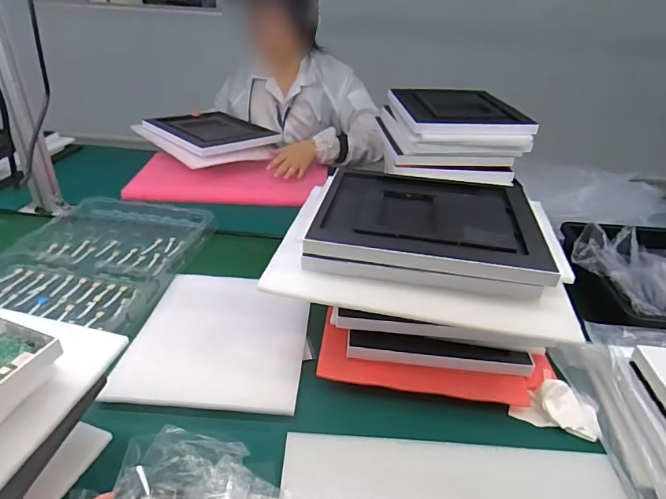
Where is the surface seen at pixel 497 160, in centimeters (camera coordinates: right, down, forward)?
(32.9, -17.7, 89.1)

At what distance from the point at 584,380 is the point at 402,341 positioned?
0.259 meters

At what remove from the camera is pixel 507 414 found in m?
0.578

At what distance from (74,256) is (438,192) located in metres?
0.657

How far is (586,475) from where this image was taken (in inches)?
19.52

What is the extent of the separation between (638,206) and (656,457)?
0.702m

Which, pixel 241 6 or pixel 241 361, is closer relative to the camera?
pixel 241 361

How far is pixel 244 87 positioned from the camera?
52.03 inches

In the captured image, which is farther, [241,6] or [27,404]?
[241,6]

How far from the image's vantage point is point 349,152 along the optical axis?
3.987ft

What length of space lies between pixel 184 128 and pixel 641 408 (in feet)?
3.619

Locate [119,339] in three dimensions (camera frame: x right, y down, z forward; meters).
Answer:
(-0.220, 0.093, 0.460)

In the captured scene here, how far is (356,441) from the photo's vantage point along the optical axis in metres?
0.523

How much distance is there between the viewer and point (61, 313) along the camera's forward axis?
26.96 inches

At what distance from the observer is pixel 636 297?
678 mm

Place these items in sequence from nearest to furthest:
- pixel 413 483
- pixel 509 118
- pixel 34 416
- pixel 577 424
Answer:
pixel 34 416, pixel 413 483, pixel 577 424, pixel 509 118

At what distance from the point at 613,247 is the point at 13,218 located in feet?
3.949

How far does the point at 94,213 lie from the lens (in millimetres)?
942

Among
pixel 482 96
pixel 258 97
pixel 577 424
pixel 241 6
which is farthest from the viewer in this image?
pixel 258 97

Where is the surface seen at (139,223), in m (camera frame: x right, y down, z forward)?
(-0.405, -0.055, 0.935)

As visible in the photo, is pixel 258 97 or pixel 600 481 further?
pixel 258 97

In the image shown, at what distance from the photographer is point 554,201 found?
100.2 centimetres

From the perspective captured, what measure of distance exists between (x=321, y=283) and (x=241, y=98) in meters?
0.946
